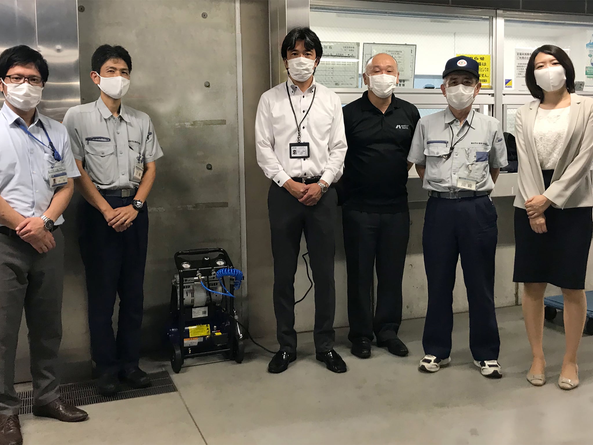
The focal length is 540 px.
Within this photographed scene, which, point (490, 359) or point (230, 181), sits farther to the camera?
point (230, 181)

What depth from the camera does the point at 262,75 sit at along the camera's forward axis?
13.0ft

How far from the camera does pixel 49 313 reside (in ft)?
8.88

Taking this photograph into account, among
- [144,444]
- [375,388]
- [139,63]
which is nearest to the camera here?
[144,444]

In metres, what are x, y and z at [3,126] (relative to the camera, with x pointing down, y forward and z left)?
(-0.46, 2.55, 1.41)

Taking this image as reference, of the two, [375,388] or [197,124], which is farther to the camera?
[197,124]

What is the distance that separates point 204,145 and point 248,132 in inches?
13.4

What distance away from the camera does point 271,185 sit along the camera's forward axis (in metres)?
3.47

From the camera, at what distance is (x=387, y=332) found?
3794 millimetres

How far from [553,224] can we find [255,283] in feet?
6.85

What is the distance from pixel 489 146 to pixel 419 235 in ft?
4.80

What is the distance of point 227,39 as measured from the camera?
3.89 m

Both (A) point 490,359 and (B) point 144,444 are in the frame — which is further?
(A) point 490,359

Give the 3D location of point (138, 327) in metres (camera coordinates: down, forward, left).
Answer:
(0.63, 3.20, 0.95)

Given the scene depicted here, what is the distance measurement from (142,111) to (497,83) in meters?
2.95

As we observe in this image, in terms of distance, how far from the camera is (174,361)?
3.39 meters

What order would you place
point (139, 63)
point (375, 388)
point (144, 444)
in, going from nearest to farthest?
point (144, 444) → point (375, 388) → point (139, 63)

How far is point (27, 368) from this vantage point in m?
3.25

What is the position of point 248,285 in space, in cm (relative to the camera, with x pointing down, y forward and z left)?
(48, 407, 36)

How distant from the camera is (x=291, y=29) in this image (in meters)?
3.66

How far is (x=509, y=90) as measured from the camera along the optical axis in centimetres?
468

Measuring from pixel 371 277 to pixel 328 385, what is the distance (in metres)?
0.88

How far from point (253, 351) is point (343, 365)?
2.32ft
